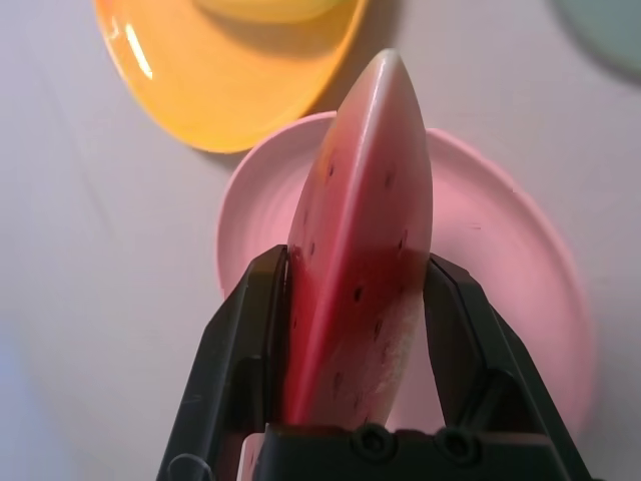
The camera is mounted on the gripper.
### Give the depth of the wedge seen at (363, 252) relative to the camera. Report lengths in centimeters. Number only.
7.9

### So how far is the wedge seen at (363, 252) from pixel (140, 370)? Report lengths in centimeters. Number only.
44.0

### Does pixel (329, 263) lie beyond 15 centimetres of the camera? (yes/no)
No

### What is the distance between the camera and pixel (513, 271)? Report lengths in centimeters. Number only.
15.7

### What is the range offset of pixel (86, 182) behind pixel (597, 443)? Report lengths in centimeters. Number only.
20.6

